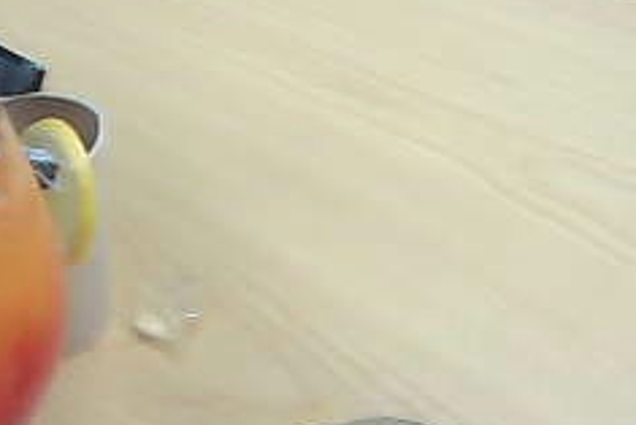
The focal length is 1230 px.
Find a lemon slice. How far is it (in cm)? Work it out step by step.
Position in the image: (74, 177)
Opposite edges: (44, 117), (91, 244)
Size in the image = √((91 − 44)² + (244 − 117)²) = 135 px
Actual size ≈ 5.2 cm
Depth = focal length × actual size ÷ size in the image = 1230 × 5.2 ÷ 135 = 47.4 cm
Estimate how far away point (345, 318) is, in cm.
52.0
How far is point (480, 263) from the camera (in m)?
0.542
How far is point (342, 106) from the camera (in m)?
0.663
